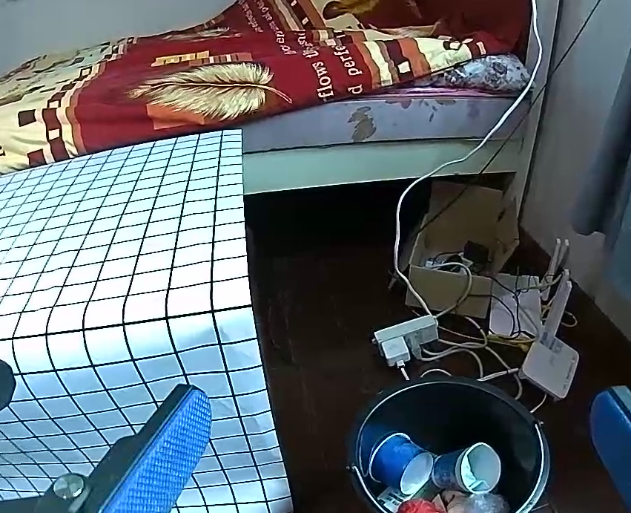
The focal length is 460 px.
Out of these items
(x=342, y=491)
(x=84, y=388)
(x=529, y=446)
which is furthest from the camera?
(x=342, y=491)

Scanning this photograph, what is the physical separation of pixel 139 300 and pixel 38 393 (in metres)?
0.167

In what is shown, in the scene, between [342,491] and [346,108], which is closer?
[342,491]

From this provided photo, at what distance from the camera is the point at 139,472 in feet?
0.270

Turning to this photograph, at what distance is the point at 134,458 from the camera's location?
85mm

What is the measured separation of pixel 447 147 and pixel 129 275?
0.803m

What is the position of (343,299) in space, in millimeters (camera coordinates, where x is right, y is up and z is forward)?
(68, -104, 1104)

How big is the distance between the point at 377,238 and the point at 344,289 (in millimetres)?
254

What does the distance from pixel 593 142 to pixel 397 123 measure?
1.465ft

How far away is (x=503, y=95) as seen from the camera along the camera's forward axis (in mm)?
958

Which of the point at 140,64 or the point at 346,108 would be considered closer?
the point at 346,108

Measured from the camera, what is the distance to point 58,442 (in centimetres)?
47.3

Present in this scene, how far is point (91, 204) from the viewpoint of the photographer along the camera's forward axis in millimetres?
631

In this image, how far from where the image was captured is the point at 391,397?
1.834 feet

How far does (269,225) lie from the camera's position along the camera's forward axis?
1411 mm

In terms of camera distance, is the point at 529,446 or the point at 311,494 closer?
the point at 529,446

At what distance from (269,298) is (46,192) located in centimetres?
60.0

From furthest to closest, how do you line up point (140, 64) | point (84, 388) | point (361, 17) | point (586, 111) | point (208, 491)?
point (361, 17), point (140, 64), point (586, 111), point (208, 491), point (84, 388)

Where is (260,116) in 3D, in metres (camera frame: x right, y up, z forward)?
(-0.117, 0.279, 0.886)

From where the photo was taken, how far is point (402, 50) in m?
0.918

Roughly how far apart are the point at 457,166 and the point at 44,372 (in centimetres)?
97.1

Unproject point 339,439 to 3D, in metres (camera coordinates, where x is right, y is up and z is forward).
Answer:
(0.036, -0.328, 0.776)

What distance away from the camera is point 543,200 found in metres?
1.071
